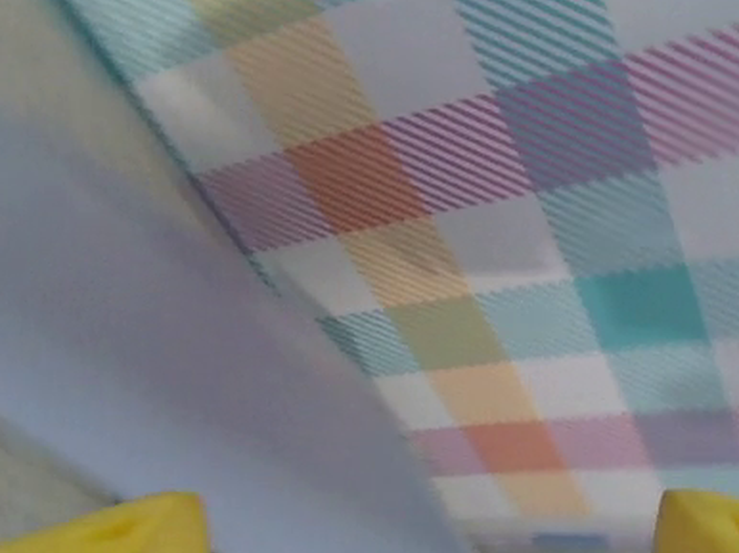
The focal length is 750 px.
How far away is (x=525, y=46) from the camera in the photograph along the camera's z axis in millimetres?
462

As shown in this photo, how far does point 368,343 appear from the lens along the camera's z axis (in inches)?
28.12

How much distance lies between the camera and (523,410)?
0.72 metres

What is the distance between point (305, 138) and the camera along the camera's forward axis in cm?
56.6

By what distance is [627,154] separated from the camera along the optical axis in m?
0.49

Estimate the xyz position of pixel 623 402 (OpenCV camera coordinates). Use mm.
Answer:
(231, 115, 672)

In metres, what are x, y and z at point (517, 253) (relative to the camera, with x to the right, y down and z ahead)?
(0.117, -0.018, 0.584)

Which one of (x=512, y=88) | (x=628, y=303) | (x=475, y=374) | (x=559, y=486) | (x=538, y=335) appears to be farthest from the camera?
(x=559, y=486)

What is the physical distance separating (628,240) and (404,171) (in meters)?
0.17

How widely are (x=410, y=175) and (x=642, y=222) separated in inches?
6.81

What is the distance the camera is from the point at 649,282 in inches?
22.22

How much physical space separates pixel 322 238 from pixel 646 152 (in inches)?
10.72

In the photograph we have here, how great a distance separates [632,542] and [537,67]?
1.960ft

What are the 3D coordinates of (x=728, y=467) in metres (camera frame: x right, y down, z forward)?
(0.340, 0.182, 0.692)

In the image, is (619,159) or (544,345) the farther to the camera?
(544,345)

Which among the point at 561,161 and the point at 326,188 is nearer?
the point at 561,161

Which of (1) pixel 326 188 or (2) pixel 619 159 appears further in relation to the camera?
(1) pixel 326 188

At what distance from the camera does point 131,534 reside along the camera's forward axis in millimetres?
85

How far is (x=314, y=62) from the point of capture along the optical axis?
20.37 inches

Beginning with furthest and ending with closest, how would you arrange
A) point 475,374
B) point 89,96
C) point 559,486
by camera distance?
point 559,486
point 475,374
point 89,96

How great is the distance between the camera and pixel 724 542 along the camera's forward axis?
7.4 centimetres

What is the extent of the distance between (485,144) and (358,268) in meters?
0.18

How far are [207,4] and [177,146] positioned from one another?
134 millimetres
